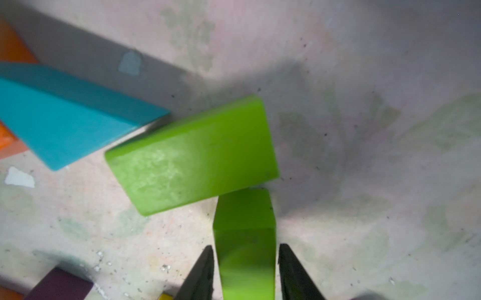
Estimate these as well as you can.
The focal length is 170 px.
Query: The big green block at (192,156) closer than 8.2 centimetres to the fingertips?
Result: Yes.
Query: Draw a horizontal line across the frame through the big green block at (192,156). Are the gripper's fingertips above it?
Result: No.
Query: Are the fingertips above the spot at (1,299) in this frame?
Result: Yes.
